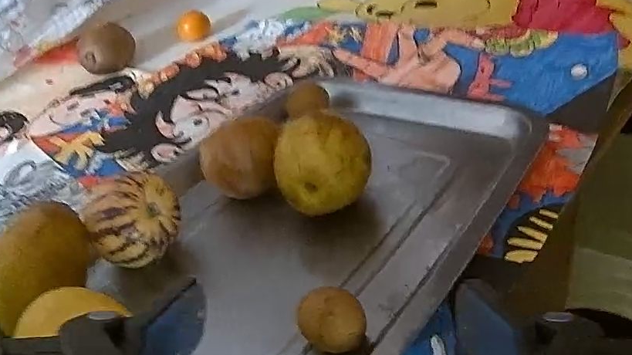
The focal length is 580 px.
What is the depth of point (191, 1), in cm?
65.7
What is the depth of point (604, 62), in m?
0.333
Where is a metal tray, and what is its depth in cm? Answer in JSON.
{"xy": [402, 176], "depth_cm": 32.3}
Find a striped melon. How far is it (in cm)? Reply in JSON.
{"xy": [132, 218], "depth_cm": 26.8}
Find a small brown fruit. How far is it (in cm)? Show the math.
Location: (332, 319)
Endpoints: (296, 321), (366, 321)
Apparent span = 366 - 296 = 70 px
Physical span: about 2.8 cm
Distance from the camera = focal length * physical span / apparent span = 580 * 2.8 / 70 = 23.2 cm
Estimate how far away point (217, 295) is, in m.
0.269
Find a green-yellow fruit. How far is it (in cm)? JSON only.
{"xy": [322, 162], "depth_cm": 28.0}
